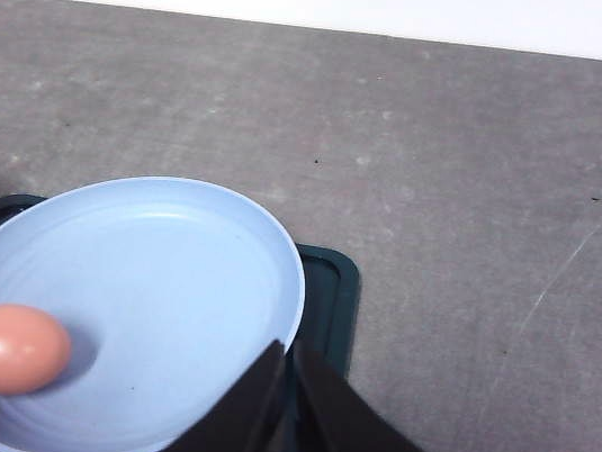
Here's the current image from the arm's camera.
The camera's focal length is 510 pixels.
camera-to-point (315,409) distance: 8.7 cm
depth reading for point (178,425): 24.3 cm
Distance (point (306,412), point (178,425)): 17.5 cm
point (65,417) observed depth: 24.5 cm
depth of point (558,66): 59.7 cm
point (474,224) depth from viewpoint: 38.3 cm
